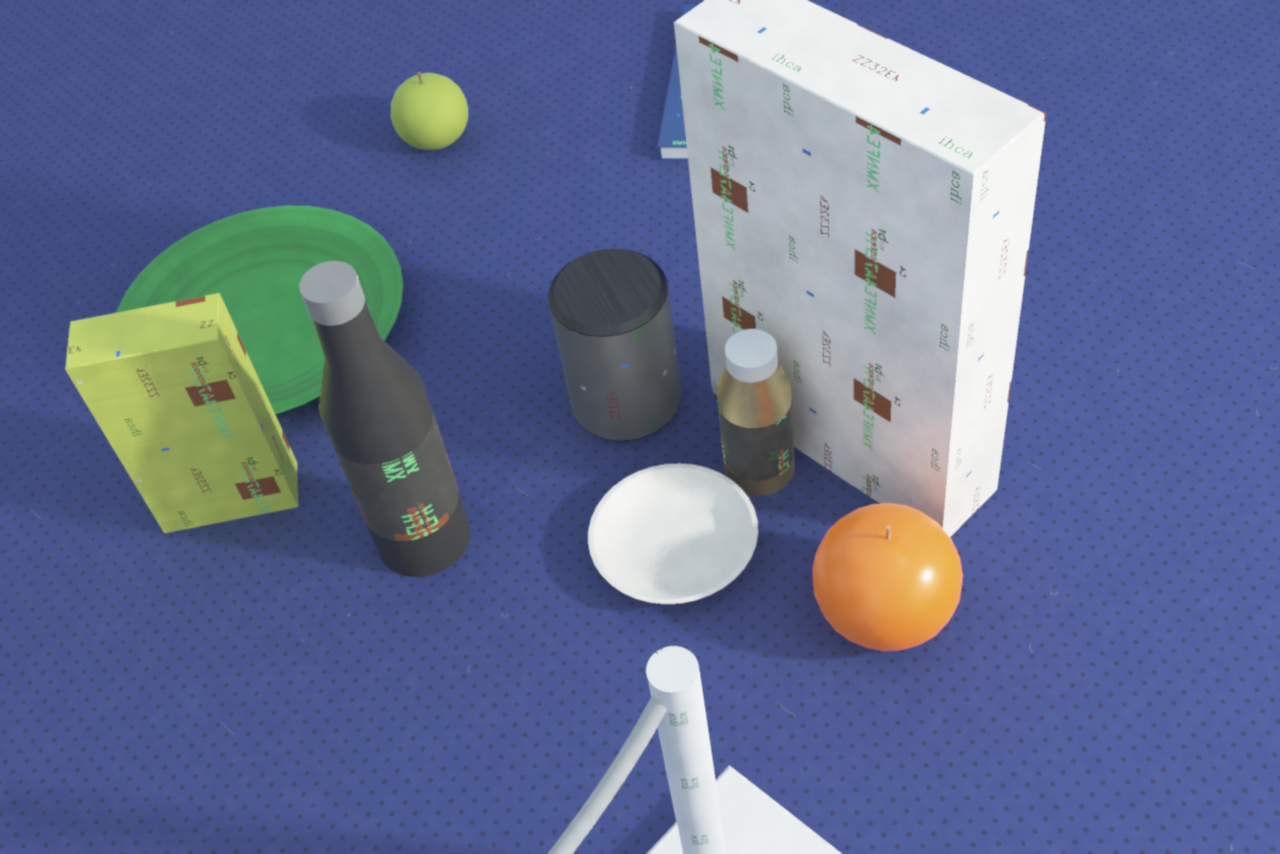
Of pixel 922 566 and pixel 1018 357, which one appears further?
pixel 1018 357

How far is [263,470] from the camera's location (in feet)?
3.12

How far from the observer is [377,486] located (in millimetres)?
868

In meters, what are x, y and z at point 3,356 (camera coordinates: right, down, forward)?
(-0.463, -0.051, 1.102)

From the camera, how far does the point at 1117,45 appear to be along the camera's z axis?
1191 mm

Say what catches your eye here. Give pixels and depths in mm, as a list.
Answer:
- bottle [384,431]: 833 mm

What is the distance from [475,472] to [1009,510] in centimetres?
33.9

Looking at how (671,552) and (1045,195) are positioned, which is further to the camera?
(1045,195)

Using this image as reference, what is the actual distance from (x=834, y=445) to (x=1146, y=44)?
48.8 cm

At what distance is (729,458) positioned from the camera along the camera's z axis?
937 millimetres

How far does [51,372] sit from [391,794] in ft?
1.45

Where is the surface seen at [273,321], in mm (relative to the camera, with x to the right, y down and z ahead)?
(-263, -76, 1090)

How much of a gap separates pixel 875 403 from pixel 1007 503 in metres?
0.12

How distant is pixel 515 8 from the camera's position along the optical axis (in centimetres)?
130.5

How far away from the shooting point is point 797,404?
0.94 m

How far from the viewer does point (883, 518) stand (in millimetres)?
841

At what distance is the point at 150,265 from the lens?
1114 millimetres

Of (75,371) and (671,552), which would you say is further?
(671,552)
